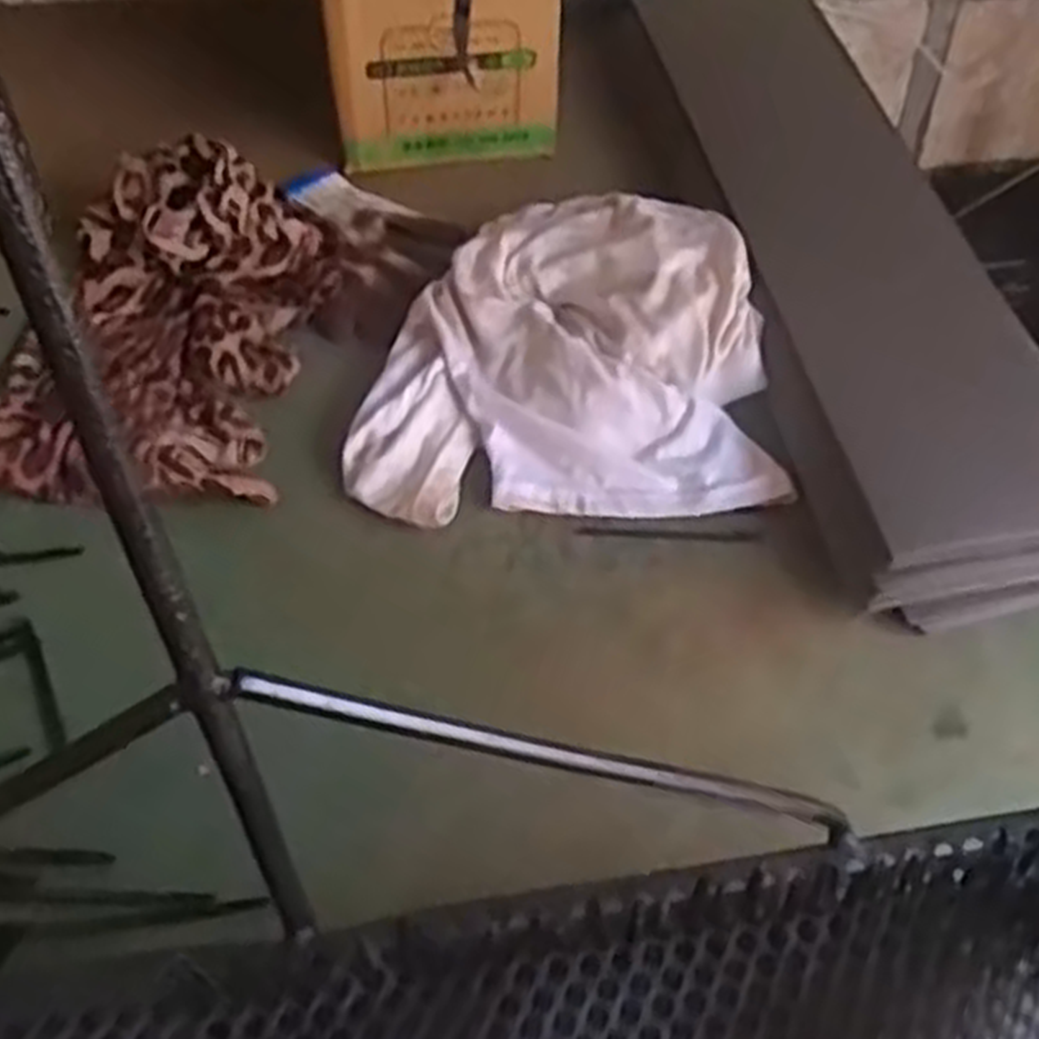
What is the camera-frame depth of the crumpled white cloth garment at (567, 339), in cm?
73.1
